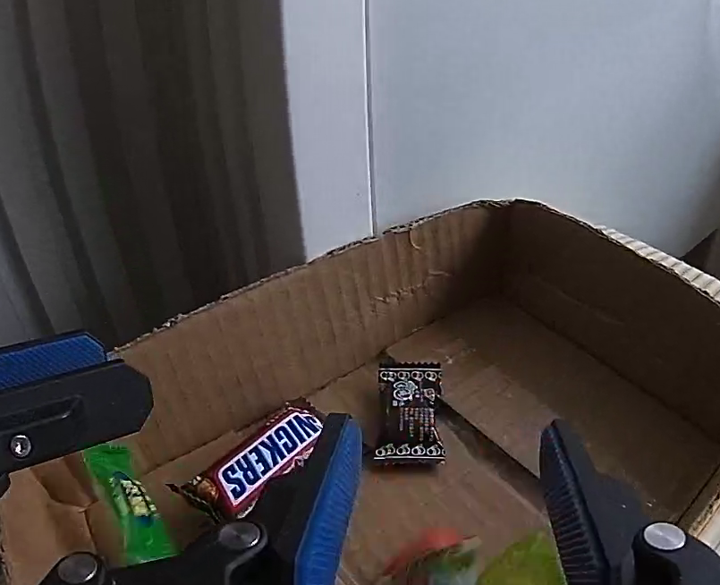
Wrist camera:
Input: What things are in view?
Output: Snickers bar, black packet, green packet, blurry red and green items, box, gripper fingers
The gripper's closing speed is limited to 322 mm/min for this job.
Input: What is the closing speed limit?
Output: 322 mm/min
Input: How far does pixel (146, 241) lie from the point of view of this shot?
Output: Approx. 325 mm.
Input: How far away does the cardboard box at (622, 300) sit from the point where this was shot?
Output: Approx. 230 mm.
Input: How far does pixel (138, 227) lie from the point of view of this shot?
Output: Approx. 319 mm.
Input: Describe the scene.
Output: An open box holds several wrapped snacks, with black and blue gripper fingers reaching in from the edges of the view. Some red and green items are partly visible and blurry at the bottom. Behind the box are a plain white surface and a grey, curtain-like surface with vertical folds.
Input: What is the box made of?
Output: It seems to be made of brown corrugated cardboard.
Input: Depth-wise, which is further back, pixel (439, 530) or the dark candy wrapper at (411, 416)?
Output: The dark candy wrapper at (411, 416).
